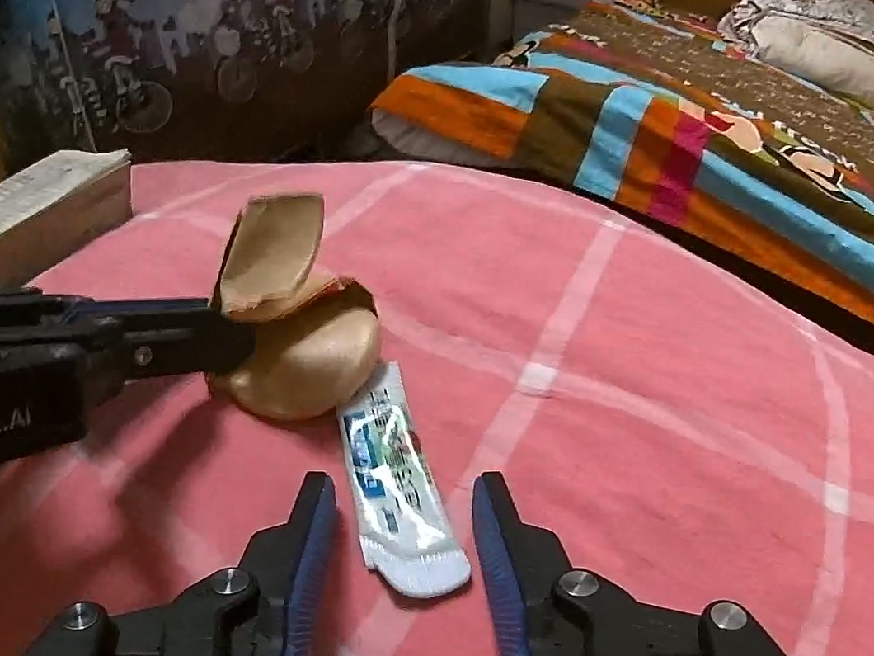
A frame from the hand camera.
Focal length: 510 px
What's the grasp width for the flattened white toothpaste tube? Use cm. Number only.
2.1
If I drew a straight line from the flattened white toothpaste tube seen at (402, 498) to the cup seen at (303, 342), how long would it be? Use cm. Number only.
5.5
